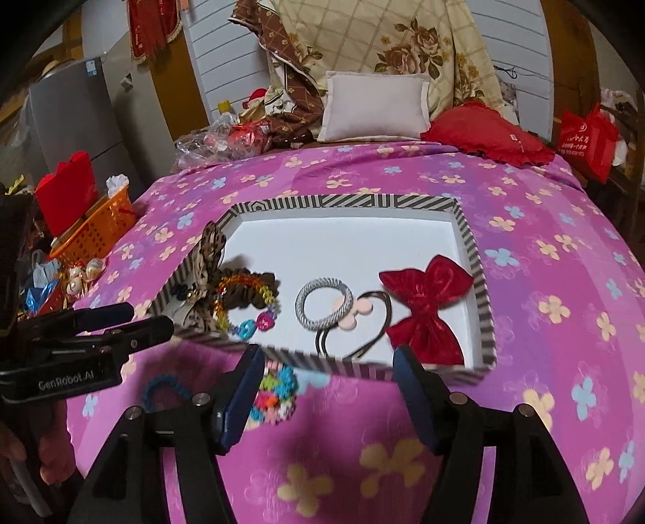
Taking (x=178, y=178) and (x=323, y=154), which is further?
(x=178, y=178)

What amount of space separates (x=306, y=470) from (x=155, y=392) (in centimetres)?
17.0

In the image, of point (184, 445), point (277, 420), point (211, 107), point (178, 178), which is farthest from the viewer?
point (211, 107)

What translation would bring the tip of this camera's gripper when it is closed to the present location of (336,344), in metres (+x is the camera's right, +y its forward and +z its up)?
(0.009, 0.076, -0.013)

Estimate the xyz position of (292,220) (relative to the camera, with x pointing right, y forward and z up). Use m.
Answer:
(-0.049, 0.356, 0.098)

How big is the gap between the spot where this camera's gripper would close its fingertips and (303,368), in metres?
0.07

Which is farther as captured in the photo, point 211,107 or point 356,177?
point 211,107

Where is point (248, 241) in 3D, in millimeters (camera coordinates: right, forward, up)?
(-110, 341, 64)

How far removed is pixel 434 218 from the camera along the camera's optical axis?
29.7cm

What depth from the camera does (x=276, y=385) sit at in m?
0.18

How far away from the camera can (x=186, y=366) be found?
213 mm

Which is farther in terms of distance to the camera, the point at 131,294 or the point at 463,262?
the point at 131,294

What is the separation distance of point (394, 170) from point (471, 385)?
42.6 centimetres

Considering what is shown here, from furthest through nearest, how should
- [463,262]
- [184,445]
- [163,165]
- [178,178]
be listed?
[163,165] > [178,178] > [463,262] > [184,445]

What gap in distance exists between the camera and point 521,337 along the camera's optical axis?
17.0cm

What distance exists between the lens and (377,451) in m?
0.14

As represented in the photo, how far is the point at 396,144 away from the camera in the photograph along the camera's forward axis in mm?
506

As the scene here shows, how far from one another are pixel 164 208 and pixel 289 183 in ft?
1.28

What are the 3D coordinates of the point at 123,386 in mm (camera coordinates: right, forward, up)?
(-235, 200, -117)

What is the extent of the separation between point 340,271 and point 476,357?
0.16m

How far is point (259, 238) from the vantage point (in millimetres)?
341

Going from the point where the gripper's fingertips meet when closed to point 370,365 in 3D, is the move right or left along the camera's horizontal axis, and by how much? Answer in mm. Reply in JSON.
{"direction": "right", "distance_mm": 28}

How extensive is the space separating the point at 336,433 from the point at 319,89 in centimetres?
111.0

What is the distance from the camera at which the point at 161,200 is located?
0.62 m

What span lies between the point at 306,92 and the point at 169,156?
1.08 m

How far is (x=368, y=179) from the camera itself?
43.0cm

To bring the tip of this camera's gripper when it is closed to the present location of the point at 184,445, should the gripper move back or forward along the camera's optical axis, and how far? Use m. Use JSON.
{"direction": "back", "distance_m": 0.078}
